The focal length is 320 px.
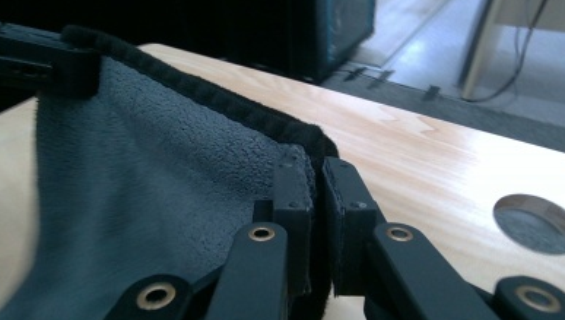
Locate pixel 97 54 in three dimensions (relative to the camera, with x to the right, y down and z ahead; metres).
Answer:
(-0.094, -0.054, 0.162)

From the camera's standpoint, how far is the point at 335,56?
153.9 cm

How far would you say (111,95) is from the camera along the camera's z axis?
169mm

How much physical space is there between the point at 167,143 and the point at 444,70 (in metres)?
1.708

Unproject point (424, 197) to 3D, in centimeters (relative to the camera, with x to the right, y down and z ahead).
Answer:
(10.7, 2.9, 23.8)

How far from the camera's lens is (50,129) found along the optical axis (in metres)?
0.176

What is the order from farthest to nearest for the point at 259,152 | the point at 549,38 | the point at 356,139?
the point at 549,38 → the point at 356,139 → the point at 259,152

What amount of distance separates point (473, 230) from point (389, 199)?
0.059m

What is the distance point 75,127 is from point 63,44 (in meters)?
0.043

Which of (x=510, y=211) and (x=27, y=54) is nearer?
(x=27, y=54)

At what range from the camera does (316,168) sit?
0.101m

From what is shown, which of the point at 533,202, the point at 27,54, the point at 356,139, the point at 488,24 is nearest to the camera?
the point at 27,54

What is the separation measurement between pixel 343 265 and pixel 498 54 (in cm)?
165.7

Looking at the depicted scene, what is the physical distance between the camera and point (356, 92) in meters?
1.508

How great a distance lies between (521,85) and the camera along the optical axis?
1384 millimetres

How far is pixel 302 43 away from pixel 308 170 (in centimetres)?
134.0

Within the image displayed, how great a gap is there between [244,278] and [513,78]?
1.756 meters

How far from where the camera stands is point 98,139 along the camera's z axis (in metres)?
0.170

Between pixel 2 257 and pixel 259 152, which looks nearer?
pixel 259 152

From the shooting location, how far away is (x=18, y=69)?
147mm

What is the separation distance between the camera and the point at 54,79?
151mm

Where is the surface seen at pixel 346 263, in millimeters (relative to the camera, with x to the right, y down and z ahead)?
(15, 25, 76)

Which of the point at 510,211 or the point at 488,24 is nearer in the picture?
the point at 510,211
